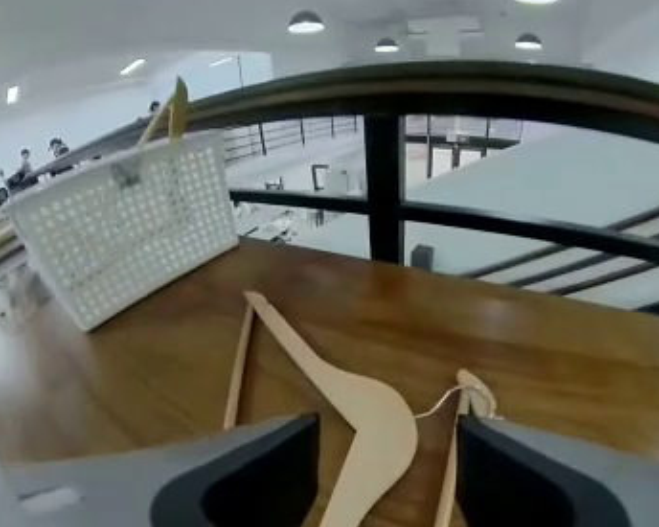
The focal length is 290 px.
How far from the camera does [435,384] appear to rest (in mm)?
243

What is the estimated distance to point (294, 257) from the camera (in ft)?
1.639

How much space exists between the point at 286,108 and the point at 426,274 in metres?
0.395

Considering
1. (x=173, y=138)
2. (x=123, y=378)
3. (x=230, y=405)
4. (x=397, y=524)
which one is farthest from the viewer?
(x=173, y=138)

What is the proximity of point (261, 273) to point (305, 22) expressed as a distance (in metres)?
4.526

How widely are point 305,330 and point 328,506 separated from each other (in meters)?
0.195

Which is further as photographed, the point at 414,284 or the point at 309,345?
the point at 414,284

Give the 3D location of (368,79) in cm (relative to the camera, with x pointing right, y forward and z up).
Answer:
(5.1, 40.1, 28.2)

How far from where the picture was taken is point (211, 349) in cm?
33.0

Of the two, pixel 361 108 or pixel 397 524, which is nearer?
pixel 397 524

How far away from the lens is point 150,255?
44.1 centimetres

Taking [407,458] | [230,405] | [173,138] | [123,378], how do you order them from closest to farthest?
1. [407,458]
2. [230,405]
3. [123,378]
4. [173,138]

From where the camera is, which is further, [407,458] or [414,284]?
[414,284]

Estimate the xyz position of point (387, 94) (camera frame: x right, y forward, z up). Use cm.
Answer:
(8.0, 39.7, 25.5)

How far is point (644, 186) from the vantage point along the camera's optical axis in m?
1.056

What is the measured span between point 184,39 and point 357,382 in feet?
19.166

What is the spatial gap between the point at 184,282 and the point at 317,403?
340mm

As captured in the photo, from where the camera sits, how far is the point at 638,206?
1.112 m

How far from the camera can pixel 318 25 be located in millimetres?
3577

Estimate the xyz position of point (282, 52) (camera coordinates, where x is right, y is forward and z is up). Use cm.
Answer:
(-109.5, 529.6, 428.5)

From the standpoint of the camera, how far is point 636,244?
0.293 meters

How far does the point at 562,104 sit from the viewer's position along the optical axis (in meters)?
0.270

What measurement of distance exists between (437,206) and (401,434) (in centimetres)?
38.3
